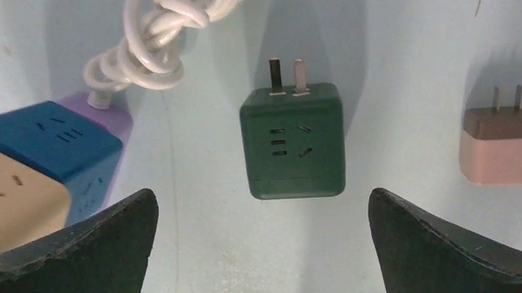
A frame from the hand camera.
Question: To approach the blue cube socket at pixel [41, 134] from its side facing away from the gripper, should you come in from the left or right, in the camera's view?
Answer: left

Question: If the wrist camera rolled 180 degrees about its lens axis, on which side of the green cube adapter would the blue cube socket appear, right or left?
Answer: right

